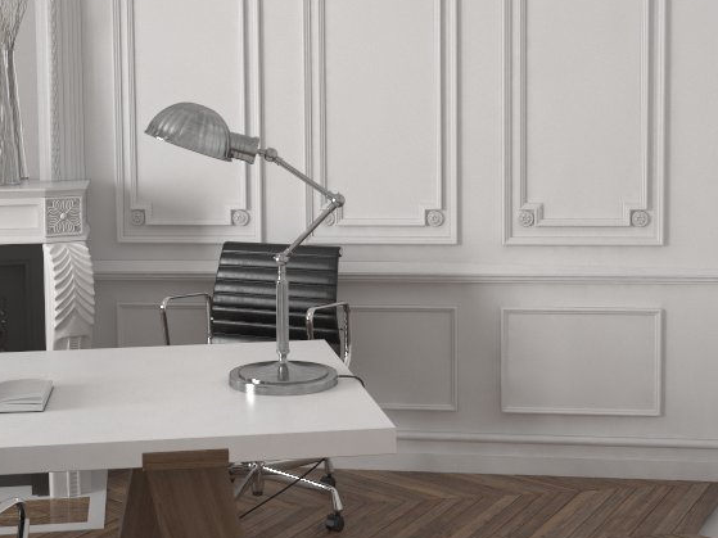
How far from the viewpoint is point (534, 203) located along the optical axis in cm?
434

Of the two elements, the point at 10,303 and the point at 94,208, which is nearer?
the point at 10,303

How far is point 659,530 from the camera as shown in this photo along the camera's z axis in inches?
155

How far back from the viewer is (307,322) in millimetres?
3728

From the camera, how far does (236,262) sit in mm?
4183

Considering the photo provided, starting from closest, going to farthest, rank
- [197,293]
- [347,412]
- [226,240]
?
[347,412], [197,293], [226,240]

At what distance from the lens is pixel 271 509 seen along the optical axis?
4100 mm

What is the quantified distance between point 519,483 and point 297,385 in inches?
75.2

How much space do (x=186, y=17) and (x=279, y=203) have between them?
0.81 meters

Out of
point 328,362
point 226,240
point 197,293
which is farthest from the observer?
point 226,240

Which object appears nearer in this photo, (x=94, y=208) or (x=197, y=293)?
(x=197, y=293)

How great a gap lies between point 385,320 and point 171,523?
207 cm

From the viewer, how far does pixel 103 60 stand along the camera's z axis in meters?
4.39

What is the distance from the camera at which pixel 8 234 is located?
403 cm

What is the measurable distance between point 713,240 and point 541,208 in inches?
25.0

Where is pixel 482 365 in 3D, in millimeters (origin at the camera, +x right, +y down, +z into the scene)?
(470, 367, 4460)

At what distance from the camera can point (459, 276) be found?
439 centimetres

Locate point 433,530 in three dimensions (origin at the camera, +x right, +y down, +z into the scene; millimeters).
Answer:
(245, 873, 3916)

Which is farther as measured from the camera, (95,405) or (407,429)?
(407,429)

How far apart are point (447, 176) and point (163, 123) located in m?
1.89

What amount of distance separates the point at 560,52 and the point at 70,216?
6.30ft

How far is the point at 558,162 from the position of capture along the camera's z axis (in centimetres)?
432

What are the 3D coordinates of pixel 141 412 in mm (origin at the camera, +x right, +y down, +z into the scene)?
(-489, 323, 2563)
